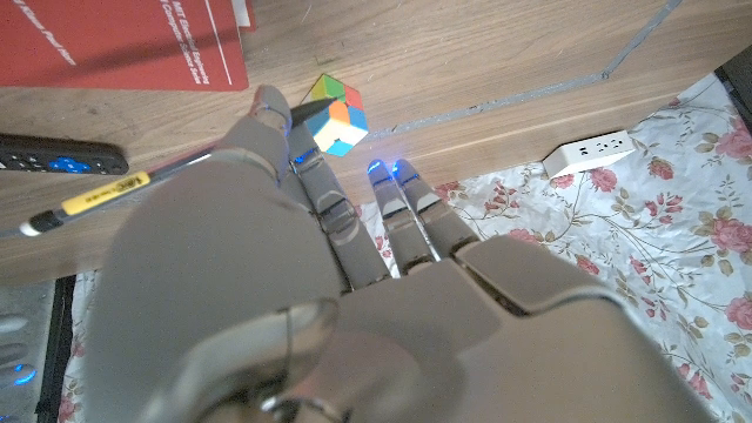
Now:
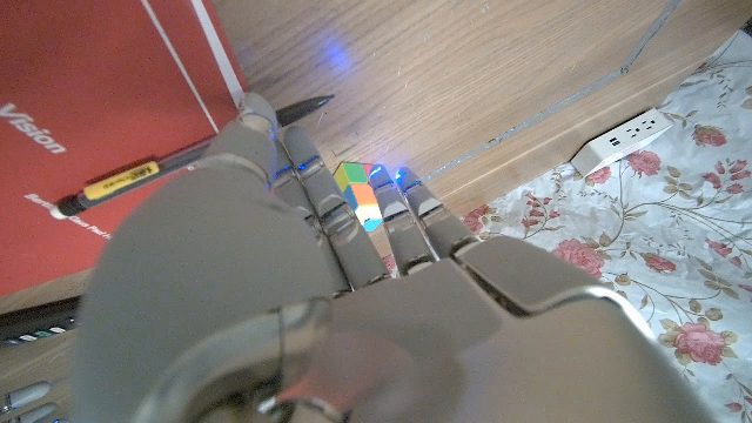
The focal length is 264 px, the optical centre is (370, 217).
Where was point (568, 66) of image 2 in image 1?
[555, 48]
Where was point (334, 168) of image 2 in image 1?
[314, 78]
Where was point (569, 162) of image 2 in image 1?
[541, 162]
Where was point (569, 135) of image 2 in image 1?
[545, 131]
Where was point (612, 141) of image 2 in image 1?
[582, 150]
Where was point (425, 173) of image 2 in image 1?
[405, 121]
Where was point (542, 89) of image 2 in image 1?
[528, 66]
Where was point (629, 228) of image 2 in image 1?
[573, 232]
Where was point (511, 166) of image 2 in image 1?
[487, 145]
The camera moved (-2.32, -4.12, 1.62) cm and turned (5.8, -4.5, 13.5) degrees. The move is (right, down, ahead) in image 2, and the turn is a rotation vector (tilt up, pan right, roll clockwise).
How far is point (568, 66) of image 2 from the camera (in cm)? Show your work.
Same point in image 1: (555, 48)
Lens distortion: small, but non-square pixels can throw off triangulation
Depth ~ 27.7 cm
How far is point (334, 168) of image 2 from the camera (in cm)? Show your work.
Same point in image 1: (314, 78)
Lens distortion: small, but non-square pixels can throw off triangulation
Depth ~ 26.0 cm
